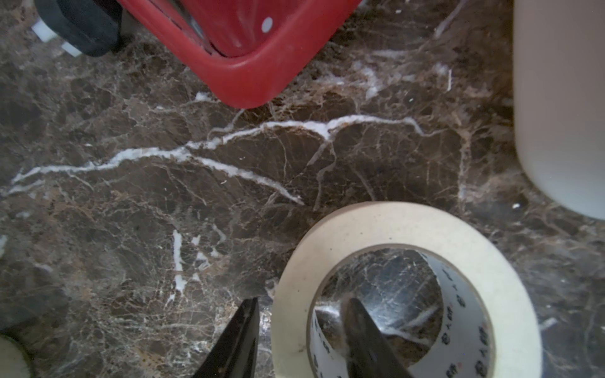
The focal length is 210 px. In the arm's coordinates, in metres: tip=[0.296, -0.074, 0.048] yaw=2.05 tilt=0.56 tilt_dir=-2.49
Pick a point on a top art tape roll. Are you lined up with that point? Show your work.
Top art tape roll: pixel (488, 343)
Going straight down, the gripper lands at: (301, 304)
Offset right in the image ~ 0.080 m
Offset up in the image ~ -0.011 m
Image right, in the arm's axes = (cos(yaw), sin(yaw)) = (cos(2.05), sin(2.05)) = (-0.461, 0.887)
Image up, in the arm's axes = (-sin(yaw), cos(yaw)) = (-0.887, -0.461)
Move = offset right * image right + offset up * image up = 0.080 * (-0.461, 0.887) + (-0.011) * (-0.887, -0.461) = (-0.027, 0.076) m
New position = tip + move = (0.296, -0.074) + (-0.027, 0.076) = (0.269, 0.002) m
Distance to move = sqrt((-0.027)**2 + 0.076**2) = 0.081 m
Lined up (within 0.02 m)? 0.081 >= 0.02, so no
